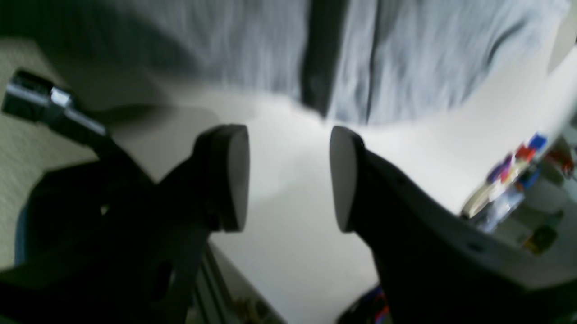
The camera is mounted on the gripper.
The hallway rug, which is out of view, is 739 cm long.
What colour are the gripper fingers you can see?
Black
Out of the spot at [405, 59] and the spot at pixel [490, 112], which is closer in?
The spot at [405, 59] is the nearer one.
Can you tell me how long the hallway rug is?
The hallway rug is 739 cm long.
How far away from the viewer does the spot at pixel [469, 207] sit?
Somewhere near 649 mm.
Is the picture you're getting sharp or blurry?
The picture is blurry, with soft edges throughout.
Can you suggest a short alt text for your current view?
Black gripper above grey-blue fabric on a pale surface
